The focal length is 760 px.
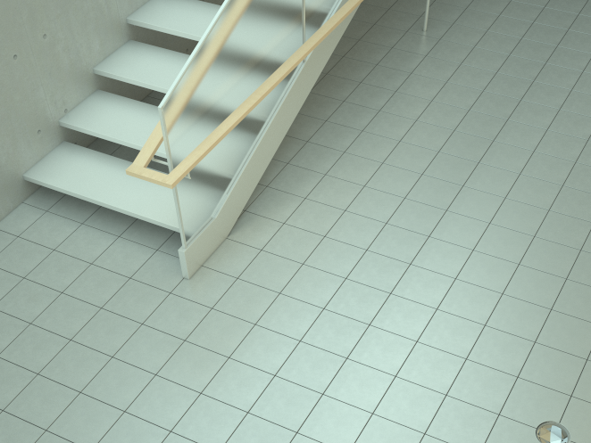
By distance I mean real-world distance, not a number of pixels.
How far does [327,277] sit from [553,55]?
3.46 meters

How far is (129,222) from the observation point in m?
5.73

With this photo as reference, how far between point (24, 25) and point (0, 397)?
2.56 metres

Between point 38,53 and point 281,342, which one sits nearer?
point 281,342

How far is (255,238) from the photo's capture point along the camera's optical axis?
555 cm

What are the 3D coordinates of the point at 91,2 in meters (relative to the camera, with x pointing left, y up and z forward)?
(1.46, 1.48, 6.26)

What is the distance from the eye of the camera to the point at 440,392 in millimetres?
4382

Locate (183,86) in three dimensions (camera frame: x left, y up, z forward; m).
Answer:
(0.63, 0.70, 4.72)

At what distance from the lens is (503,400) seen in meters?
4.32

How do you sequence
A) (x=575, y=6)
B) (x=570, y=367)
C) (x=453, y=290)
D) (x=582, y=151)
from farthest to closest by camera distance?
(x=575, y=6) → (x=582, y=151) → (x=453, y=290) → (x=570, y=367)

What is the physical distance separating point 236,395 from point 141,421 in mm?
571

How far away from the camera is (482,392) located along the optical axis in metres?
4.37

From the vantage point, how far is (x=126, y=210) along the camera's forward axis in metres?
5.55

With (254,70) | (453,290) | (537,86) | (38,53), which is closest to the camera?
(453,290)

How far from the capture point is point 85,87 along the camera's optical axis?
6356 mm

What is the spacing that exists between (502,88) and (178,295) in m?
3.48

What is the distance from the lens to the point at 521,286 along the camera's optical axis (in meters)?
5.09

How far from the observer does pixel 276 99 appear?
19.0 feet

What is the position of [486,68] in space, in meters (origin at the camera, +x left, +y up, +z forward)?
(-1.64, 1.23, 7.29)

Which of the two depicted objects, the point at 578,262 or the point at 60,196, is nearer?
the point at 578,262

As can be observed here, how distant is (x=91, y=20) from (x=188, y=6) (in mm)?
829

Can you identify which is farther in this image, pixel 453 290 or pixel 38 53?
pixel 38 53

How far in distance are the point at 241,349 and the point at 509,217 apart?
2.22m
